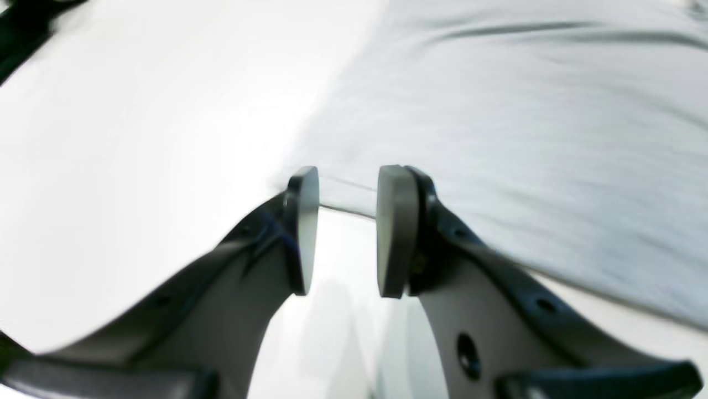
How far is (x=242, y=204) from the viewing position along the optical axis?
16.6cm

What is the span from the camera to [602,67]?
217 millimetres

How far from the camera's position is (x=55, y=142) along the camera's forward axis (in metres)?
0.20

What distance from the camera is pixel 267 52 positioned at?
0.24 meters

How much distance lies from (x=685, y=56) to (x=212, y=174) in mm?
349

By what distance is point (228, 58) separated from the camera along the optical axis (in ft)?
0.80

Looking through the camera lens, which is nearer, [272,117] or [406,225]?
[406,225]

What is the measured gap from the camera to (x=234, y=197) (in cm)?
16.8

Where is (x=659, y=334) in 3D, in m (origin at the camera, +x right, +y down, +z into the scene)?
(0.129, 0.057, 0.126)

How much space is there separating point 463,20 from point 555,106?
12.3cm

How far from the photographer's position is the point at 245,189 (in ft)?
0.56

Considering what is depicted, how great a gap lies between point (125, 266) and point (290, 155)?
0.332 ft

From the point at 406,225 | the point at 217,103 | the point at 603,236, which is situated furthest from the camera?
the point at 217,103

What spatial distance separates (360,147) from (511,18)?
0.666 ft

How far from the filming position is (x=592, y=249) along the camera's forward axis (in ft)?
0.47

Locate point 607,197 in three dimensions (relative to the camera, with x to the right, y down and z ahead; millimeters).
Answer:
(132, -3, 159)

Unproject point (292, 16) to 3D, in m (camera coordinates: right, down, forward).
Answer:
(-0.063, -0.176, 0.283)

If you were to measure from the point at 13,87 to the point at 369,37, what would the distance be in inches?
11.50

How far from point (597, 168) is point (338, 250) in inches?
6.01

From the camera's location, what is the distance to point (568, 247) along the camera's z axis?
0.478ft

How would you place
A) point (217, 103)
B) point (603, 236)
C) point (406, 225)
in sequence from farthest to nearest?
point (217, 103), point (603, 236), point (406, 225)

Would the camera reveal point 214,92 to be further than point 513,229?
Yes
